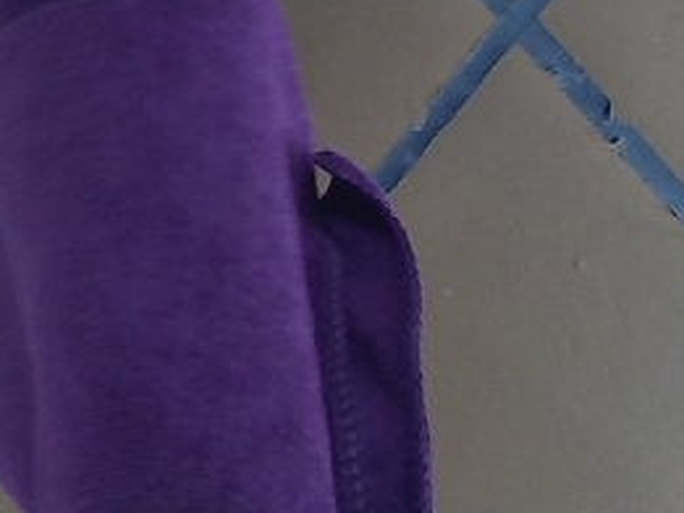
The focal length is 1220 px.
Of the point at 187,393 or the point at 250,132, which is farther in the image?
the point at 250,132

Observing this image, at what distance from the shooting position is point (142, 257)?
237 millimetres

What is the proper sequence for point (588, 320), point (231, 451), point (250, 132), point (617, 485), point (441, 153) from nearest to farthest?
1. point (231, 451)
2. point (250, 132)
3. point (441, 153)
4. point (588, 320)
5. point (617, 485)

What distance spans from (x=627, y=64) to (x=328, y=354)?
194 mm

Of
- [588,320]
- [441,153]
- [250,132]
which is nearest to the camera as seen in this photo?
[250,132]

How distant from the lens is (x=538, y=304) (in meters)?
0.416

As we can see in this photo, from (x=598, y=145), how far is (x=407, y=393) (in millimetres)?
166

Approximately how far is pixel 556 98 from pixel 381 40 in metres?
0.068

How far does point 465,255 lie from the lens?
397 mm

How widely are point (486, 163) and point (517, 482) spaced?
121mm

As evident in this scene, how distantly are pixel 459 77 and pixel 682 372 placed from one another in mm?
154

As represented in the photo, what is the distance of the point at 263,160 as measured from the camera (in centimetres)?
25.2

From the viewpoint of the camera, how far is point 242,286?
238 millimetres

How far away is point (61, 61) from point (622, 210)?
23.0 cm

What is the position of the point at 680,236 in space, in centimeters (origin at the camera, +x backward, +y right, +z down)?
(-43.2, 12.1, -0.7)

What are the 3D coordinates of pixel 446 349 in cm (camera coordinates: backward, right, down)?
(-40.6, 3.5, 3.1)

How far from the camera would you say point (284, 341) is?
23.8 centimetres

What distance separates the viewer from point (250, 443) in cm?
23.0

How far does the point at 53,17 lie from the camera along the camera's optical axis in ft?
0.826

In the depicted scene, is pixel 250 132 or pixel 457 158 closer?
pixel 250 132

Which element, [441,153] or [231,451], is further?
[441,153]

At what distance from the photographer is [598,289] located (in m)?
0.424

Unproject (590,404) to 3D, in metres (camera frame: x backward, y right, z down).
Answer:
(-0.439, 0.090, 0.053)
